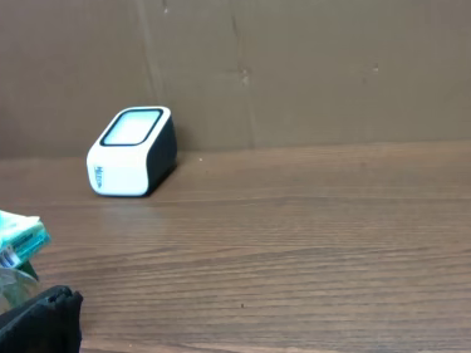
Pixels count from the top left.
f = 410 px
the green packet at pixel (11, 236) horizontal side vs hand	Left
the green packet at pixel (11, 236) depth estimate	0.28 meters
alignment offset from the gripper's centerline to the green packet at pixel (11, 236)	0.20 meters left, then 0.09 meters down
